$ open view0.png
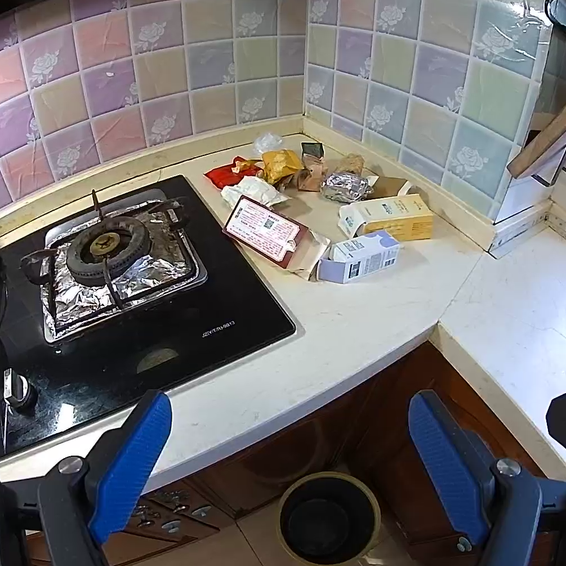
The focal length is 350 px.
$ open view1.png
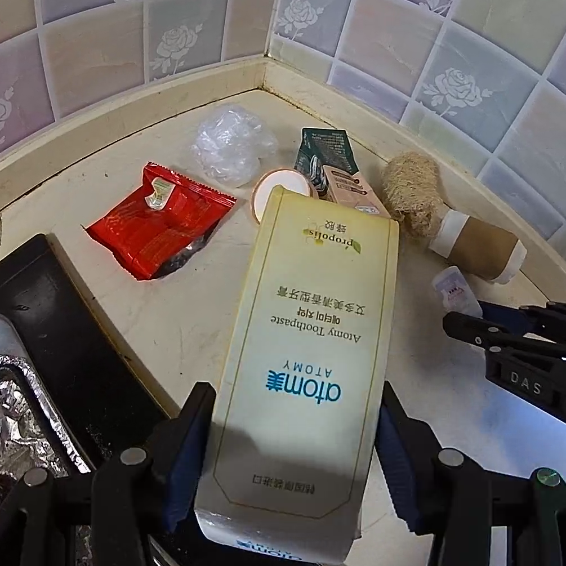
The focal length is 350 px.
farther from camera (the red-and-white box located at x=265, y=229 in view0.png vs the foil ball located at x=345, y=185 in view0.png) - The foil ball.
